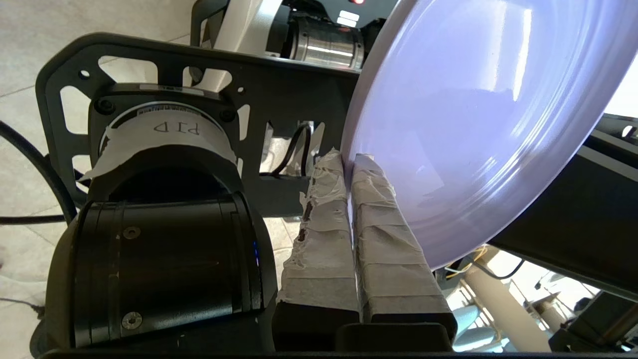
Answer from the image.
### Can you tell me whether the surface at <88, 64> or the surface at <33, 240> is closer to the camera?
the surface at <88, 64>

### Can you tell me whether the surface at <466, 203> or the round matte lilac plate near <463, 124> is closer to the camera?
the round matte lilac plate near <463, 124>

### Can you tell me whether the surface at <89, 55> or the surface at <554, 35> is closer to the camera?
the surface at <554, 35>

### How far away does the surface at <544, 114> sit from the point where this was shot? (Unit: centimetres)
20.3 centimetres

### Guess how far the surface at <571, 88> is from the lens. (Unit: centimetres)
19.2 centimetres

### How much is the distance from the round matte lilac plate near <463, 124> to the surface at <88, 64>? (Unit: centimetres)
23.7 centimetres

